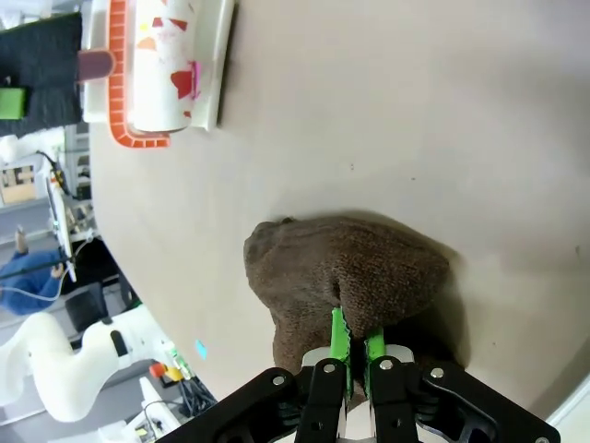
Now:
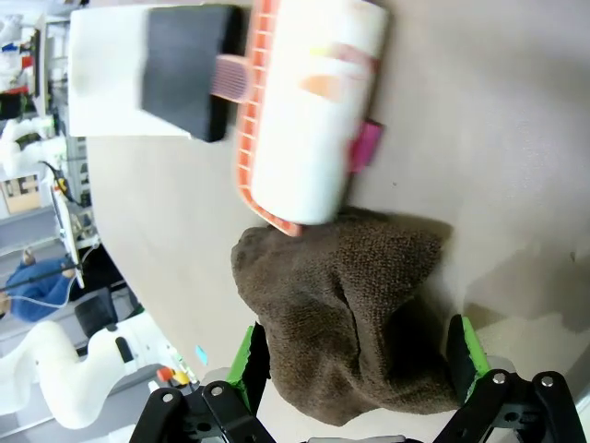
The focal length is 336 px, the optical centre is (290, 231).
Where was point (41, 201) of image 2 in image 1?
[36, 193]
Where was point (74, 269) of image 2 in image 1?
[66, 262]
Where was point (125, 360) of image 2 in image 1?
[120, 354]
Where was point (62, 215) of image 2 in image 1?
[57, 208]
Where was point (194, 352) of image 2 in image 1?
[193, 346]
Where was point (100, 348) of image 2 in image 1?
[95, 341]
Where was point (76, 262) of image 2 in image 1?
[69, 255]
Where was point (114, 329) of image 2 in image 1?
[110, 322]
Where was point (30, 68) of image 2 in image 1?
hidden
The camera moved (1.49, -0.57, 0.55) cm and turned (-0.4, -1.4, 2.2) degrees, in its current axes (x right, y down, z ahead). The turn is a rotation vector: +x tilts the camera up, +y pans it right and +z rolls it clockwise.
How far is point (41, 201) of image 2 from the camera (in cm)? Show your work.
In image 1: (36, 193)
Lens distortion: too large to triangulate
Depth by eye ≈ 222.1 cm
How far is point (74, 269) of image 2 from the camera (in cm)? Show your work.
In image 1: (66, 262)
Lens distortion: too large to triangulate
Depth by eye ≈ 183.4 cm
